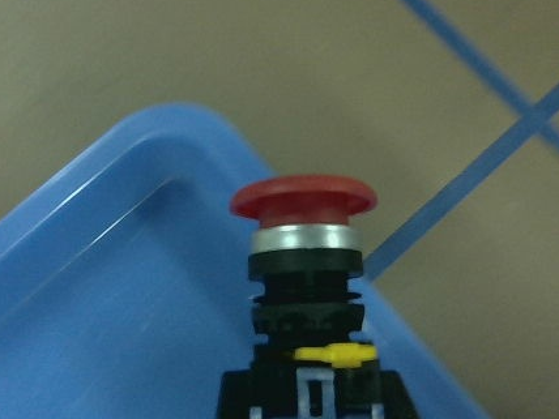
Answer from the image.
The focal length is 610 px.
Give me the range from the camera to the surface at 417,34. Use a full sentence.
The camera is separated from the surface at 417,34 by 330 millimeters.

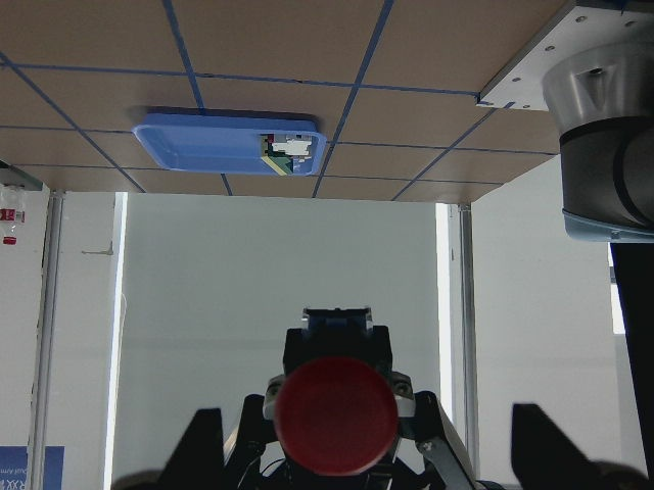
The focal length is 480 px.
Give me the range from the camera to the surface at 391,140. Use a full sentence.
The camera is separated from the surface at 391,140 by 929 millimeters.

